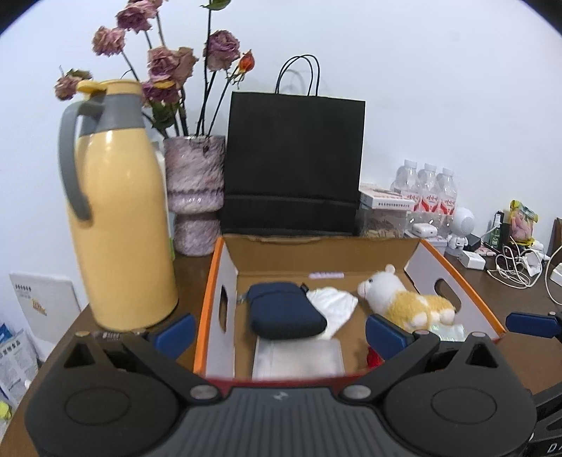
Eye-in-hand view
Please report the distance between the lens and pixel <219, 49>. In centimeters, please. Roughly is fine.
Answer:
29 centimeters
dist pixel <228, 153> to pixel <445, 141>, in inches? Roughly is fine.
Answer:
22 inches
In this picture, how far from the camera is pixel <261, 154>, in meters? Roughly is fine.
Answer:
0.45 meters
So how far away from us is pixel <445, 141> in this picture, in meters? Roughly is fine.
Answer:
0.54 meters
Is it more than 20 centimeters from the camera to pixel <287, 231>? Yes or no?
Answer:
yes
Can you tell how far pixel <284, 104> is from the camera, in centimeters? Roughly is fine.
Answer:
42 centimeters
